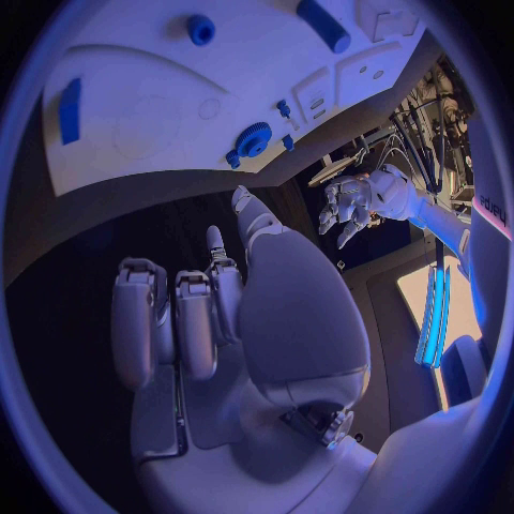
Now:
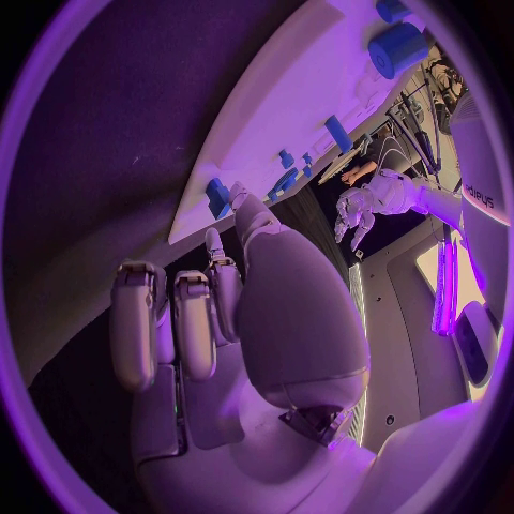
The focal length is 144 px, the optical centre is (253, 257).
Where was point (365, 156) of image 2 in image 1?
[360, 167]
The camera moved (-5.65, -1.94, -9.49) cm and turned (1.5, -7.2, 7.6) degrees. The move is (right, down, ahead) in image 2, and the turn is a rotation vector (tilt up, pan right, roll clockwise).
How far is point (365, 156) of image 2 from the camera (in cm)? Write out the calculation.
Same point in image 1: (360, 167)
Lens distortion: too large to triangulate
Depth ≈ 113.7 cm
